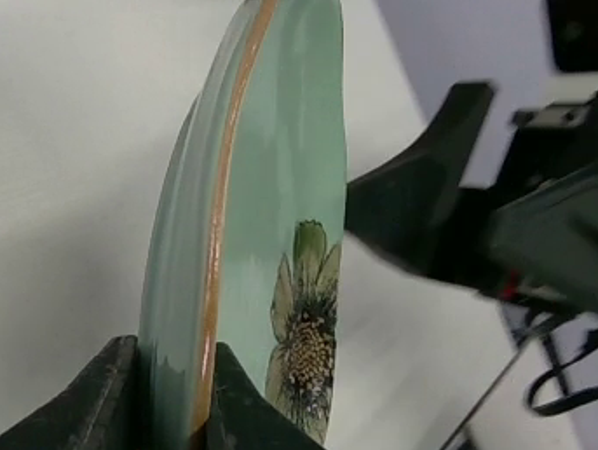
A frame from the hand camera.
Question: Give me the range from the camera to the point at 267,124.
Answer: roughly 0.213 metres

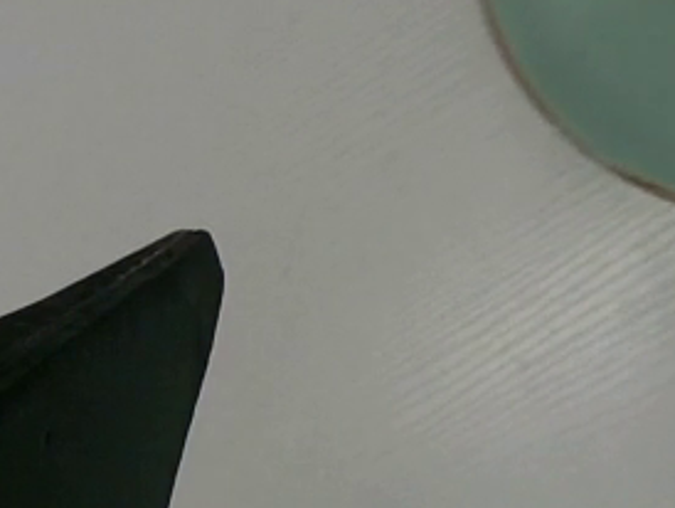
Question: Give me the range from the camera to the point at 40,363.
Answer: roughly 0.103 metres

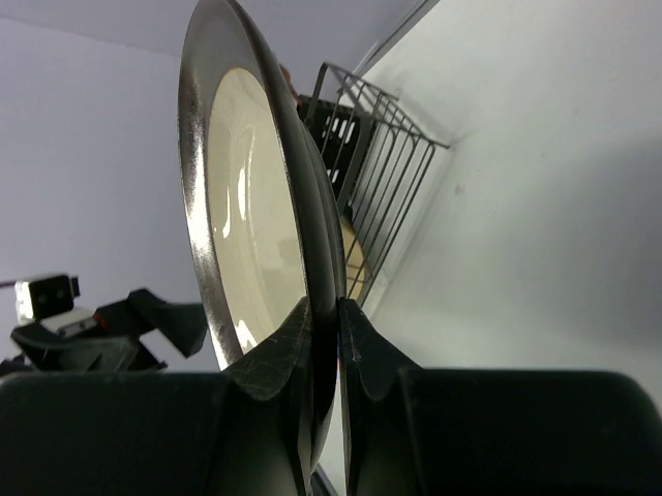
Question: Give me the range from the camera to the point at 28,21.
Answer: roughly 0.729 metres

